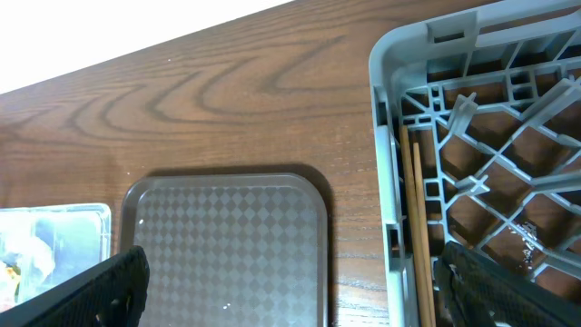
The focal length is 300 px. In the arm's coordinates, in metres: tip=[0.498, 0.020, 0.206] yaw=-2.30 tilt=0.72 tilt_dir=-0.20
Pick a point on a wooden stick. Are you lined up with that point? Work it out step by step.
Wooden stick: at (418, 176)
Going straight down, the gripper lands at: (378, 234)
Gap right in the image ≈ 0.040 m
Gap up in the image ≈ 0.052 m
Image right, in the arm's axes = (cos(yaw), sin(yaw)) = (cos(-2.30), sin(-2.30)) = (-0.666, -0.746)
Image up, in the arm's axes = (-sin(yaw), cos(yaw)) = (0.746, -0.666)
Move = gap right × image right + gap up × image up = 0.040 × (-0.666, -0.746) + 0.052 × (0.746, -0.666) = (0.012, -0.064) m
Target = tip + move = (0.498, 0.020) + (0.012, -0.064) = (0.510, -0.044) m
Distance to move = √(0.012² + (-0.064)²) = 0.065 m
Lined up (within 0.02 m)? 0.065 ≥ 0.02, so no
